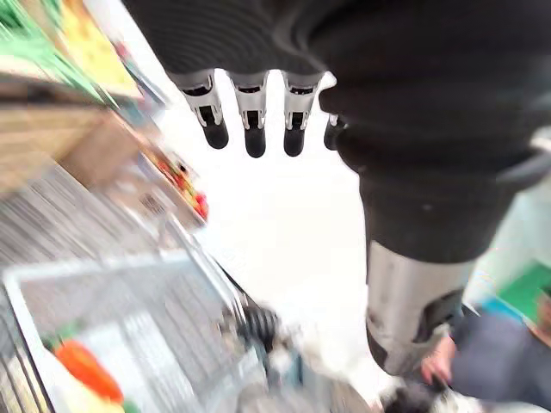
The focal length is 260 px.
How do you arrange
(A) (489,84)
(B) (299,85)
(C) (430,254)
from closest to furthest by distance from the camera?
1. (A) (489,84)
2. (C) (430,254)
3. (B) (299,85)

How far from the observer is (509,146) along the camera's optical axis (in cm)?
4.9

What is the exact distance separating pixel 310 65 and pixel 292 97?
0.055 m

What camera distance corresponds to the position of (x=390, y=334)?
0.080 metres

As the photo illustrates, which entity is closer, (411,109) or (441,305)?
(411,109)

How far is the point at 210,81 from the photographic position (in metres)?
0.122

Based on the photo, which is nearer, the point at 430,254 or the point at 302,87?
the point at 430,254

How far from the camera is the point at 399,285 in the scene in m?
0.071

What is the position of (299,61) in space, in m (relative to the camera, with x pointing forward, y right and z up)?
(0.081, 0.005, 0.047)

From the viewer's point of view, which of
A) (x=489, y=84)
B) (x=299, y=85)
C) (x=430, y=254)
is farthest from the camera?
(x=299, y=85)

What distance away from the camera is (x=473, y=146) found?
0.162 ft

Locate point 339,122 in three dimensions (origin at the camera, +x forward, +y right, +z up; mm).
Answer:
(156, 34, 55)

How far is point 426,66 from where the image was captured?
45 mm

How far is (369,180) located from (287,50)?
1.56 inches

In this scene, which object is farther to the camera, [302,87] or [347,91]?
[302,87]

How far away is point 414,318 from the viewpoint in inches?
2.91

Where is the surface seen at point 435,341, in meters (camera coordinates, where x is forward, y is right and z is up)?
(0.077, 0.045, -0.037)

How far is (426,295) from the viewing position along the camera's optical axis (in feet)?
0.226

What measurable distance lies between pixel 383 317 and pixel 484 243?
3.5cm

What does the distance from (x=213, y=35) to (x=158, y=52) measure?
2.4cm

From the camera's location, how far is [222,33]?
0.229 feet

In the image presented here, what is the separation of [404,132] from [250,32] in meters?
0.048
